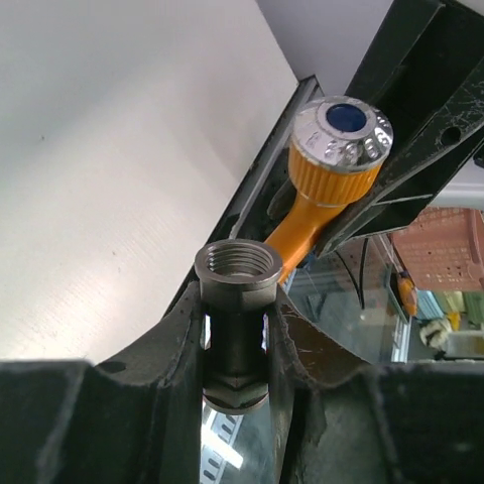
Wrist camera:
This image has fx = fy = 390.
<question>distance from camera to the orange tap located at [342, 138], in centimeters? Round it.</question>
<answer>15</answer>
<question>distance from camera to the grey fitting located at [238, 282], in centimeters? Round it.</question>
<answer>11</answer>
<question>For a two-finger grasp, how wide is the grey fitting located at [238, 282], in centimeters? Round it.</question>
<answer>2</answer>
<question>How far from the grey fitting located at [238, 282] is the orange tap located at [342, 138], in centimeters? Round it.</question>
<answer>7</answer>
